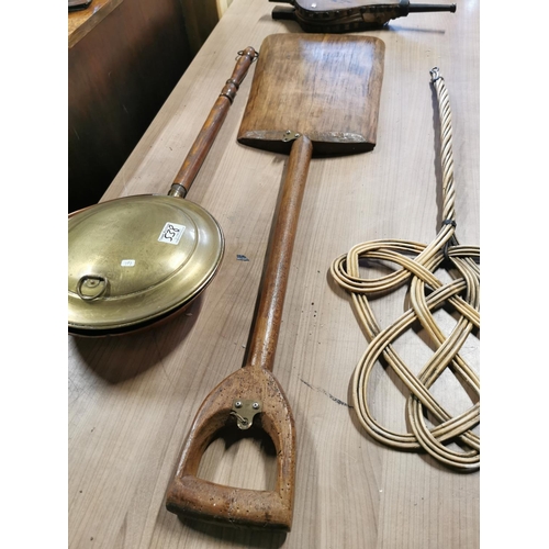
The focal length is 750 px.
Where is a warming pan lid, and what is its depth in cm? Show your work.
Pixel: (137, 260)
Opposite edges: (68, 299), (214, 220)
Apparent size = √((214 − 68)² + (299 − 220)²) = 166 px
Real size ≈ 22.2 cm
Distance from the camera = focal length × real size ÷ apparent size = 750 × 22.2 ÷ 166 = 100.3 cm
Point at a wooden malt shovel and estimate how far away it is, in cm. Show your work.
Pixel: (298, 126)
Opposite edges: (223, 522), (328, 38)
Apparent size = √((328 − 223)² + (522 − 38)²) = 495 px
Real size ≈ 84.6 cm
Distance from the camera = focal length × real size ÷ apparent size = 750 × 84.6 ÷ 495 = 128.2 cm
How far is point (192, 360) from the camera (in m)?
1.028
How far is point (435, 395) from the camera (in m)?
0.978
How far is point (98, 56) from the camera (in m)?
1.412
